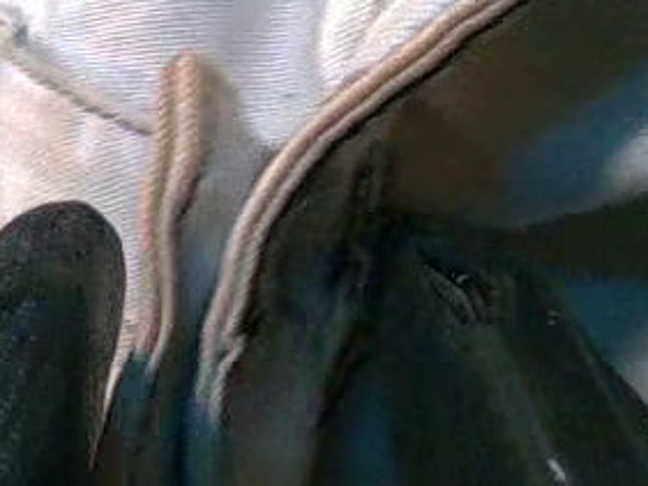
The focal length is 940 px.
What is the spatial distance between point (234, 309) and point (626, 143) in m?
0.039

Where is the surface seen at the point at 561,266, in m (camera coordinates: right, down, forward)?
(0.024, 0.002, 0.103)

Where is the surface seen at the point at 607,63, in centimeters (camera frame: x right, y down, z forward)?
(2.5, -1.6, 8.7)

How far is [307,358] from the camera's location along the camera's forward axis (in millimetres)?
92

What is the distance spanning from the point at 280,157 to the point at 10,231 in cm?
2.6

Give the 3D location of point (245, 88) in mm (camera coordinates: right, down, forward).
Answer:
(-10, -18, 112)

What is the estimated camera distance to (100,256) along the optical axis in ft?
0.278

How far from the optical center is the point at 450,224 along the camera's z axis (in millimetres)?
94

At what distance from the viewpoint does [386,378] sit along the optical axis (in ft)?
0.306

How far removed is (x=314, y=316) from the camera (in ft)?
0.304

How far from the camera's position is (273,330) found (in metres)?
0.088

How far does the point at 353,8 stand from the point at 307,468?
2.01 inches

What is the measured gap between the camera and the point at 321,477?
0.093 metres

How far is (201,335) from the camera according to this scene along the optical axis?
3.39 inches

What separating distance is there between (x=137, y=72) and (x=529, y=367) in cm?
6.8

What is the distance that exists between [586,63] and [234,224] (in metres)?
0.035

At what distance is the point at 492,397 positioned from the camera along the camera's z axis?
73mm

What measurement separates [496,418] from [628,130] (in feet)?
0.106
